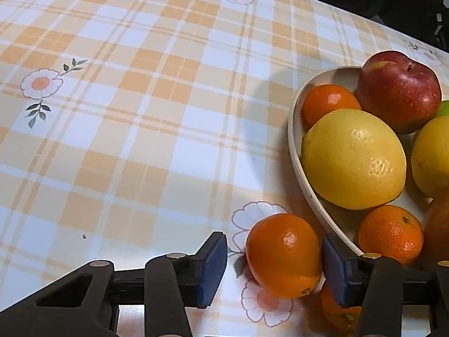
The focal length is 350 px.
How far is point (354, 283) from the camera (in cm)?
10.2
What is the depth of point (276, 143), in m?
0.229
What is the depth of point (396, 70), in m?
0.229
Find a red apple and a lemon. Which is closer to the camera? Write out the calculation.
Red apple: pixel (397, 89), depth: about 22.7 cm
Lemon: pixel (353, 161), depth: about 17.6 cm
Depths: 17.6 < 22.7
Answer: lemon
